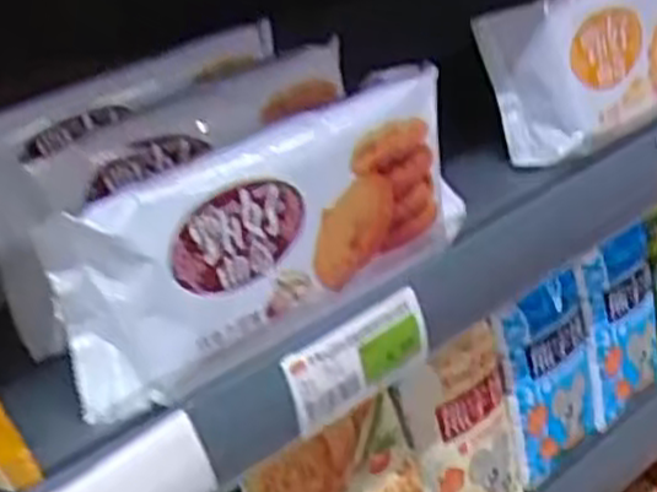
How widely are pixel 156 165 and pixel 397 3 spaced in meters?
0.242

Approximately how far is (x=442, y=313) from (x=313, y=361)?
8.4 cm

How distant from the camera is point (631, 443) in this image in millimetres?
715

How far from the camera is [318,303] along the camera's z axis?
0.430m

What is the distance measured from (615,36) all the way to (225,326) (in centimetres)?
29.2

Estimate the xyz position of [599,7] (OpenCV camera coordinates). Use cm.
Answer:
(14.9, -13.1, 53.0)

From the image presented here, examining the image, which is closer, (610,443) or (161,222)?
(161,222)

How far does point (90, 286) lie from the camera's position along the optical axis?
0.376 metres

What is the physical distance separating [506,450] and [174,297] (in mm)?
321

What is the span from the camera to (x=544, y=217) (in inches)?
20.18

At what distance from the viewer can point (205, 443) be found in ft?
1.303

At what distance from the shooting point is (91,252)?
367mm

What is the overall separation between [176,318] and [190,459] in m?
0.060

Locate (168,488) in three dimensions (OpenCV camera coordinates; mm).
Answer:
(-65, 99, 387)

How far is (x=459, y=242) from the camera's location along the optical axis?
1.578ft

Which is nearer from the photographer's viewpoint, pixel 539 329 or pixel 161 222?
pixel 161 222

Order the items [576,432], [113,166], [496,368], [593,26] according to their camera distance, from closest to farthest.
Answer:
[113,166] < [593,26] < [496,368] < [576,432]

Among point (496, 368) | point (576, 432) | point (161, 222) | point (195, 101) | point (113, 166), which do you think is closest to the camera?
point (161, 222)

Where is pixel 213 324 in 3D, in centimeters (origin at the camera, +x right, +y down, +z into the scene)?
(-4.8, 3.2, 39.1)

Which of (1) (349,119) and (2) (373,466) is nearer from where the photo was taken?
(1) (349,119)

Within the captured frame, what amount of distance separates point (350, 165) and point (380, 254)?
0.047m

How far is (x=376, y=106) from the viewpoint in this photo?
447 mm

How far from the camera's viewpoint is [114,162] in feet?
1.367
